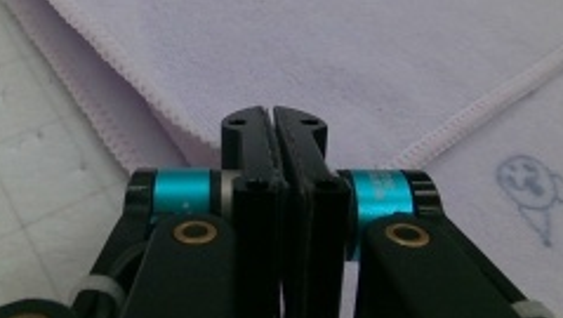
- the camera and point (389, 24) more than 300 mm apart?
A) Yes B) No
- B
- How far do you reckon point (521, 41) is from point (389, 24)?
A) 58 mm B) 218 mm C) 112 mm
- A
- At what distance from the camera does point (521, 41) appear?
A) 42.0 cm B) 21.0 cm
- B
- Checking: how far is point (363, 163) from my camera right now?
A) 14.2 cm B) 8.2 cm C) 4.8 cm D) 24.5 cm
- A
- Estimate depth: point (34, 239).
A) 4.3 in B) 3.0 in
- A
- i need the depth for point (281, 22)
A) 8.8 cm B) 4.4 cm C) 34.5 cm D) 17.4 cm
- D
